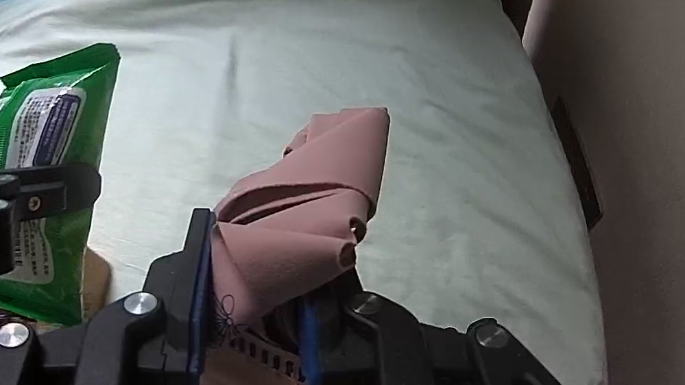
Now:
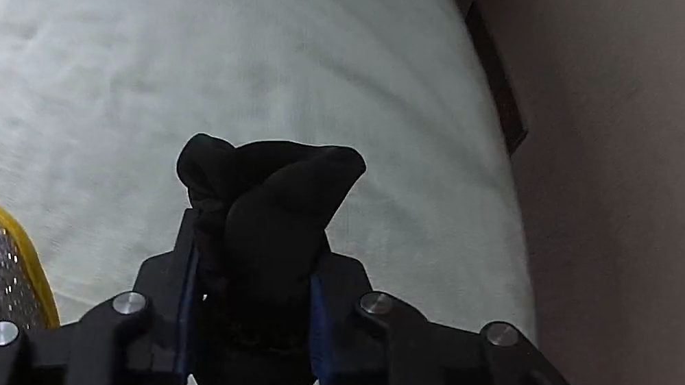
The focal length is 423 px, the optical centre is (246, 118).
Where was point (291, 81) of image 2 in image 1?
[463, 230]
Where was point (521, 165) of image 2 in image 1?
[597, 239]
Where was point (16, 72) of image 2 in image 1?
hidden
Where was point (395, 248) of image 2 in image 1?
[529, 334]
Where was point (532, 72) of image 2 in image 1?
[607, 166]
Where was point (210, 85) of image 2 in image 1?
[411, 237]
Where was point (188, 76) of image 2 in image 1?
[394, 230]
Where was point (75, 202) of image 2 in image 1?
hidden
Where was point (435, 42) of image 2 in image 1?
[550, 186]
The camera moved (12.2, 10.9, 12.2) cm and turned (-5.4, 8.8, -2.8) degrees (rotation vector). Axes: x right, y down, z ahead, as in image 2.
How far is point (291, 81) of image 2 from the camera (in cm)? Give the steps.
Match in image 1: (463, 230)
Lens distortion: too large to triangulate
Depth ≈ 28.6 cm
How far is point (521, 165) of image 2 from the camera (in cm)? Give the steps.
Match in image 1: (597, 239)
Lens distortion: too large to triangulate
Depth ≈ 45.5 cm
